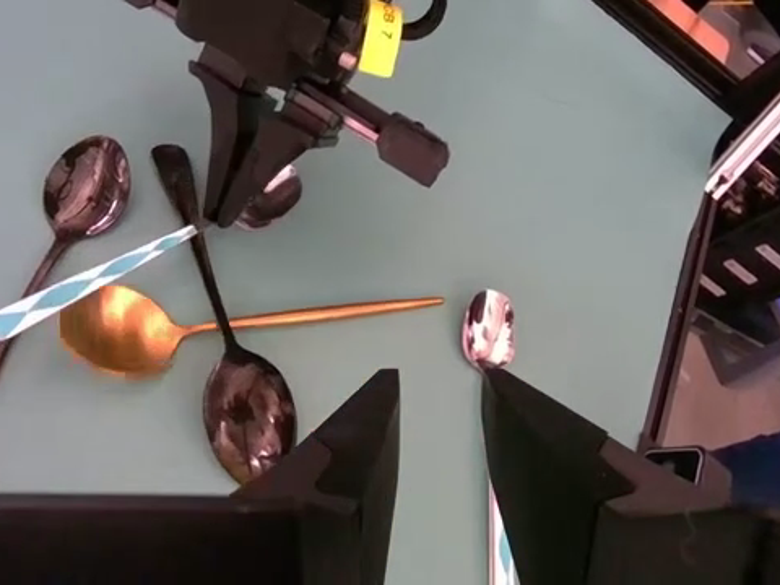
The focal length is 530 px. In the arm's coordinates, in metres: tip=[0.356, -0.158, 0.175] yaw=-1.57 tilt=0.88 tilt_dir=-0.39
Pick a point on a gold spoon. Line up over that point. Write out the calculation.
Gold spoon: at (125, 332)
Going straight down, the gripper lands at: (260, 479)
Gap right in the image ≈ -0.072 m
Gap up in the image ≈ 0.060 m
Image right, in the arm's axes = (cos(yaw), sin(yaw)) = (cos(-1.57), sin(-1.57)) = (0.001, -1.000)
Image up, in the arm's axes = (-sin(yaw), cos(yaw)) = (1.000, 0.001)
Move = gap right × image right + gap up × image up = -0.072 × (0.001, -1.000) + 0.060 × (1.000, 0.001) = (0.060, 0.072) m
Target = tip + move = (0.356, -0.158) + (0.060, 0.072) = (0.416, -0.086) m
Distance to move = √(0.060² + 0.072²) = 0.094 m
Lined up before the move (within 0.02 m)? 0.094 ≥ 0.02, so no
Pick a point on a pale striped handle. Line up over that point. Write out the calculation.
Pale striped handle: at (93, 285)
Going straight down, the gripper lands at: (260, 479)
Gap right in the image ≈ -0.090 m
Gap up in the image ≈ 0.083 m
Image right, in the arm's axes = (cos(yaw), sin(yaw)) = (cos(-1.57), sin(-1.57)) = (0.001, -1.000)
Image up, in the arm's axes = (-sin(yaw), cos(yaw)) = (1.000, 0.001)
Move = gap right × image right + gap up × image up = -0.090 × (0.001, -1.000) + 0.083 × (1.000, 0.001) = (0.083, 0.090) m
Target = tip + move = (0.356, -0.158) + (0.083, 0.090) = (0.439, -0.068) m
Distance to move = √(0.083² + 0.090²) = 0.122 m
Lined up before the move (within 0.02 m)? 0.122 ≥ 0.02, so no
